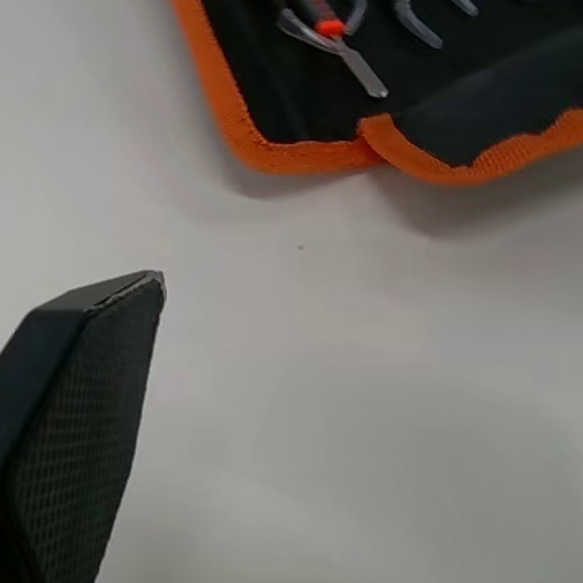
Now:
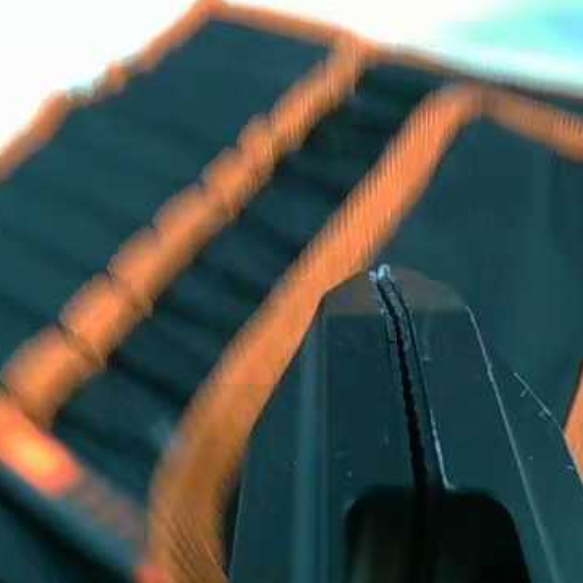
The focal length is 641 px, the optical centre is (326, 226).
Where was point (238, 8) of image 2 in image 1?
out of view
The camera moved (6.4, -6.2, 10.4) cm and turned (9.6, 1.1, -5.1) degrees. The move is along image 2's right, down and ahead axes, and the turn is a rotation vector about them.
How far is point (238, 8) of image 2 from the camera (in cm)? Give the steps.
In image 1: out of view, so can't triangulate
Depth ≈ 24.7 cm
